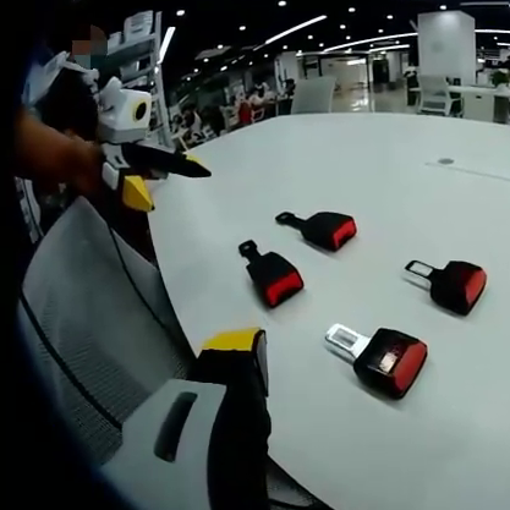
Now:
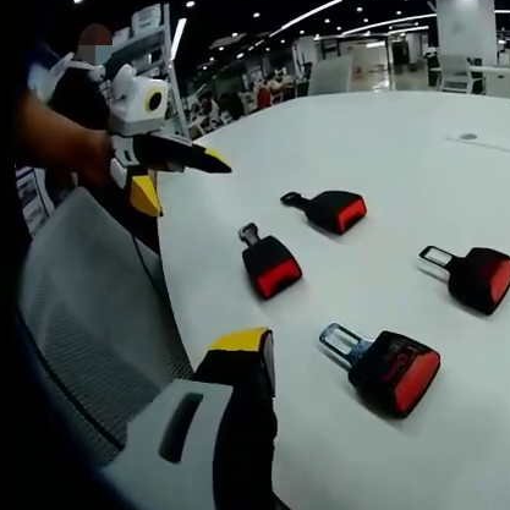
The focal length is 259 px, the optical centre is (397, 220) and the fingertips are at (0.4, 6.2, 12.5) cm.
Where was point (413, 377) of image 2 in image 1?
[407, 363]
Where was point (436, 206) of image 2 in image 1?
[417, 225]
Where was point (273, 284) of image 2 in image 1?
[278, 294]
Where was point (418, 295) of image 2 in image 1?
[404, 301]
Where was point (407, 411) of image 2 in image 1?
[403, 393]
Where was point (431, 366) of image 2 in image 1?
[420, 355]
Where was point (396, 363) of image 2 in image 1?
[393, 352]
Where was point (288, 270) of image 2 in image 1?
[291, 282]
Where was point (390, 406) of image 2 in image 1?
[389, 389]
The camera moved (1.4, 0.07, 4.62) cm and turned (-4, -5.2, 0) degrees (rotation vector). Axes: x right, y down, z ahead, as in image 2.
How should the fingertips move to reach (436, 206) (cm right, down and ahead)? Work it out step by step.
In image 1: (417, 225)
Lens distortion: small
With the camera's turn undone = (417, 225) rotated by (4, 5.2, 0) degrees = (441, 207)
Disparity in x = 441 − 436 = 5 px, too small to triangulate
Depth ≈ 34.5 cm
Right of the camera = (x − centre x) × depth ÷ focal length = (436 − 397) × 34.5 ÷ 259 = 5.2 cm
Down from the camera = (y − centre y) × depth ÷ focal length = (206 − 220) × 34.5 ÷ 259 = -1.9 cm
Offset = (right, down, depth) − fingertips = (5.2, -1.9, 34.5) − (0.4, 6.2, 12.5) = (4.8, -8.1, 22.0) cm
Between the fingers? no
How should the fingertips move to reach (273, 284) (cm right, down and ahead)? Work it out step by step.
In image 1: (278, 294)
Lens distortion: large, but it has little effect on this depth
With the camera's turn undone = (278, 294) rotated by (4, 5.2, 0) degrees = (307, 273)
Disparity in x = 307 − 273 = 34 px
Pixels from centre = 307 − 397 = -90 px
Depth = (focal length × move right − pixels from centre × move ahead) ÷ disparity = (259 × 1.4 − (-90) × 4.62) ÷ 34 = (362.6 − (-415.8)) ÷ 34 = 778.4 ÷ 34 = 22.9 cm
Right of the camera ≈ -12.2 cm
Down from the camera ≈ 6.3 cm
Offset = (right, down, depth) − fingertips = (-12.2, 6.3, 22.9) − (0.4, 6.2, 12.5) = (-12.6, 0.1, 10.4) cm
Between the fingers? no
